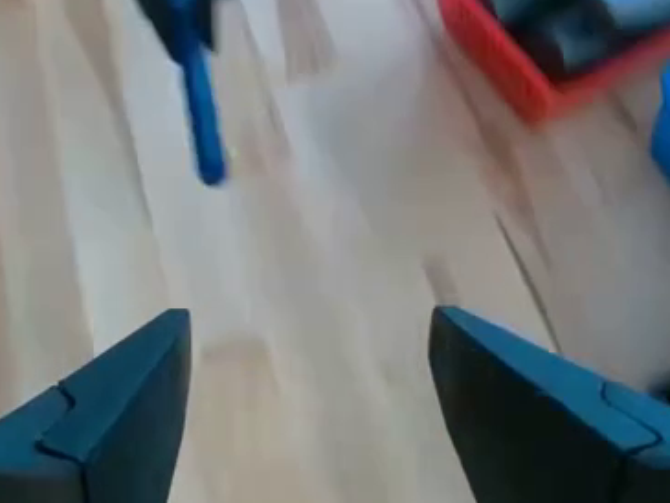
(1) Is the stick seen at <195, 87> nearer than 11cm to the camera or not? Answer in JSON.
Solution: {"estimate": false}
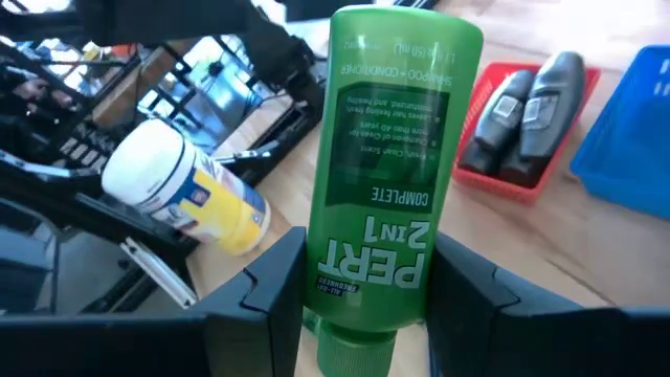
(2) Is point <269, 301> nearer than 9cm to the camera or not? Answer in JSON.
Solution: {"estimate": true}
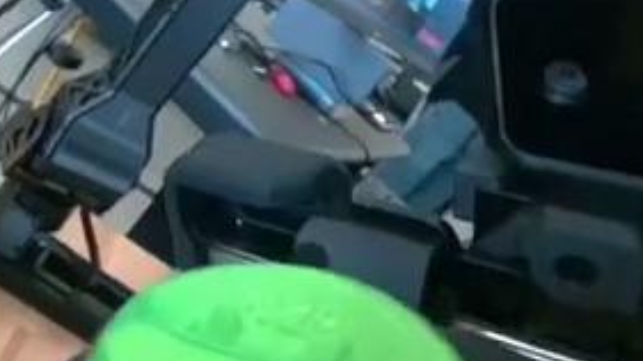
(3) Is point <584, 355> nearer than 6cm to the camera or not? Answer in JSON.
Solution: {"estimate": false}
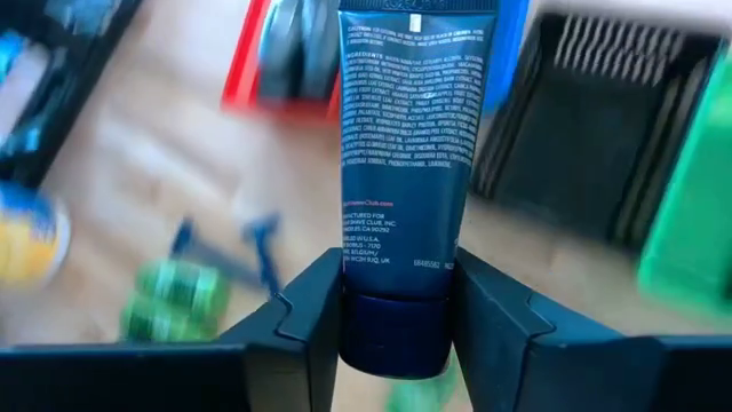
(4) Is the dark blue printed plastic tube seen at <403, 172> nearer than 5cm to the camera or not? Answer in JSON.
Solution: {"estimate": false}
